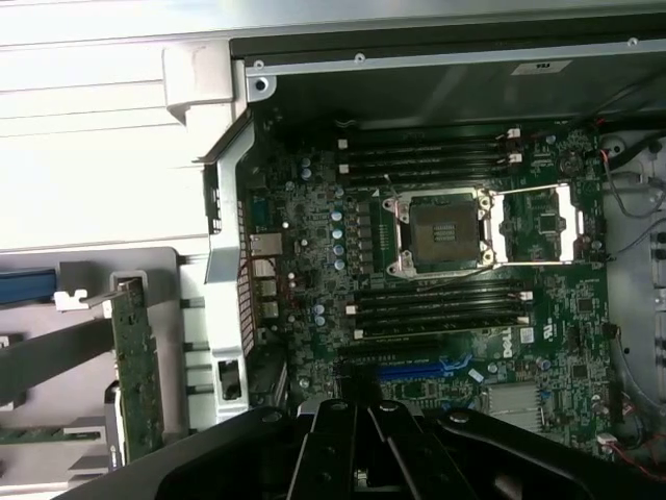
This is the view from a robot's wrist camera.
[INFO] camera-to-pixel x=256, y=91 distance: 202 mm
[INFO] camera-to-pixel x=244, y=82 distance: 200 mm
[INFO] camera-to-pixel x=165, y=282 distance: 359 mm
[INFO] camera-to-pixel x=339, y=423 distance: 99 mm
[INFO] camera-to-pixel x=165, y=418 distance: 368 mm
